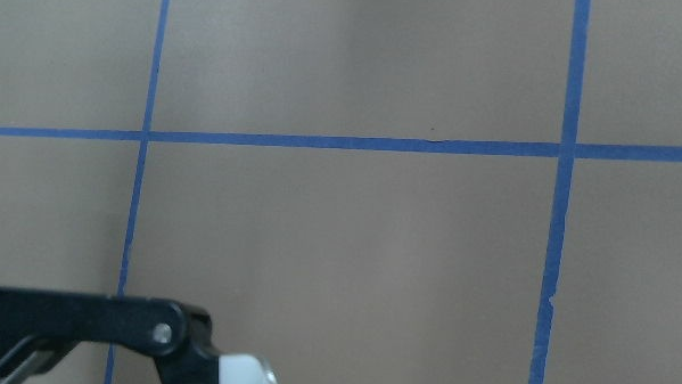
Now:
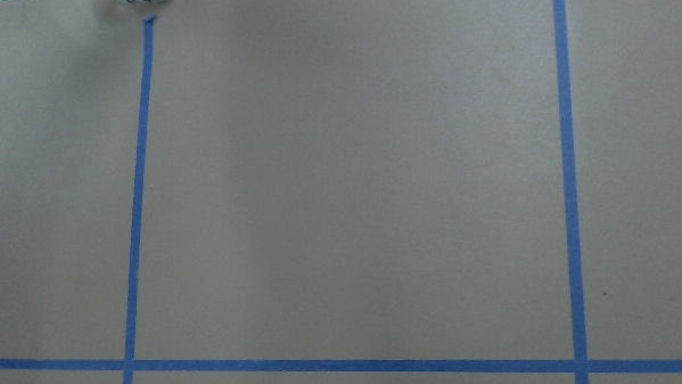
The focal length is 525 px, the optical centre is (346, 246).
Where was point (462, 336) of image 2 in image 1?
out of view
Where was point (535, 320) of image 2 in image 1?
out of view
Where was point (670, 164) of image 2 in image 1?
out of view
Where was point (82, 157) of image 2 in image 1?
out of view
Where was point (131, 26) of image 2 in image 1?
out of view
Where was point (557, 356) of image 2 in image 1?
out of view
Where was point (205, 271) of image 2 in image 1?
out of view
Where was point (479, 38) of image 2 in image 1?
out of view
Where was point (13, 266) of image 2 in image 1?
[401, 25]
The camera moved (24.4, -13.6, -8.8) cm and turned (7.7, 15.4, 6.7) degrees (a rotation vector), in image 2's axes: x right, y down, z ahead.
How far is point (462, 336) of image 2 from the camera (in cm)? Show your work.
Same point in image 1: out of view, so can't triangulate
Estimated depth ≈ 43.6 cm
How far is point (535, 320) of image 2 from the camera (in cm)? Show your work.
Same point in image 1: out of view, so can't triangulate
Estimated depth ≈ 42.8 cm
